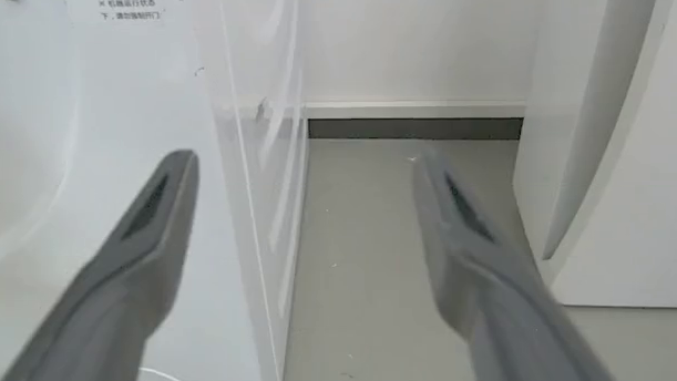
The z-distance from the camera to the spot at column 500, row 271 is 9 cm.
Looking through the camera, the spot at column 371, row 239 is about 76 cm away.
The camera sees the spot at column 74, row 27 at a depth of 26 cm.
The z-distance from the camera to the spot at column 461, row 255 is 9 cm.
